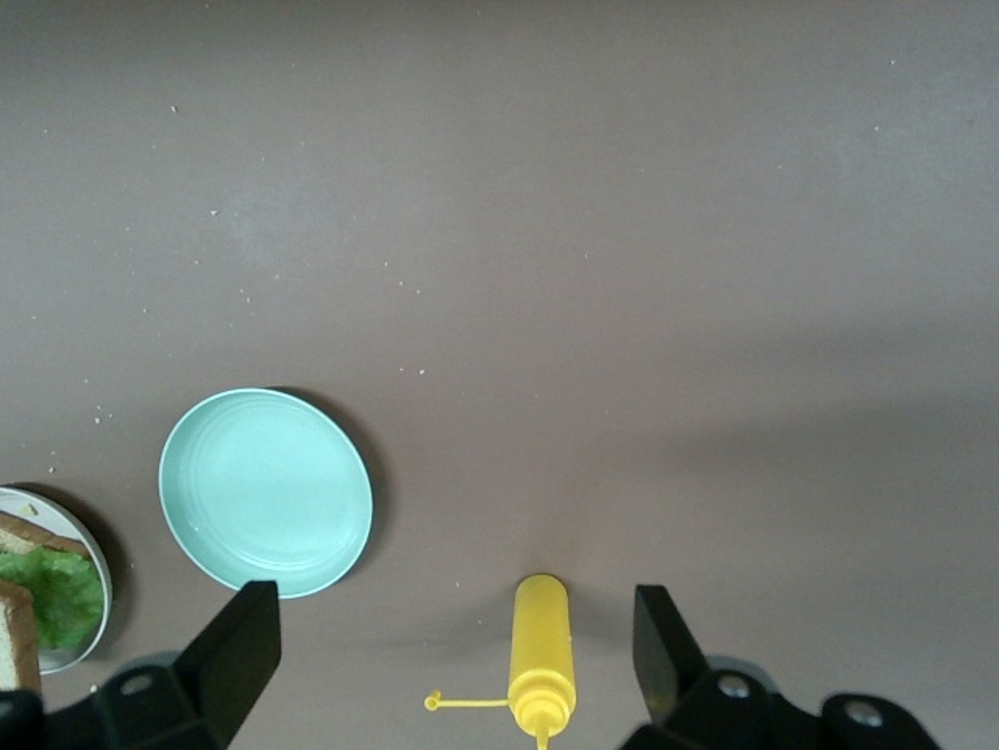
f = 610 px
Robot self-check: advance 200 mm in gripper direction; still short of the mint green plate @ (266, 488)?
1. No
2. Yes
2
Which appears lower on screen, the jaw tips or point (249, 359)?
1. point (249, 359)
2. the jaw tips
2
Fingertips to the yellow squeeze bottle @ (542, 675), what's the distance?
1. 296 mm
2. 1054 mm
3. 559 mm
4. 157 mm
1
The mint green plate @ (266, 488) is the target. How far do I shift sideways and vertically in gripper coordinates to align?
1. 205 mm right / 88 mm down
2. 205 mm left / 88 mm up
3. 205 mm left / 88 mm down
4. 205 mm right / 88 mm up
3
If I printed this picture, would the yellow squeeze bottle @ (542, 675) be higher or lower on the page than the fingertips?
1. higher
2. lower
2
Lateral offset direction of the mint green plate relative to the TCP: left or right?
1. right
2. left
2
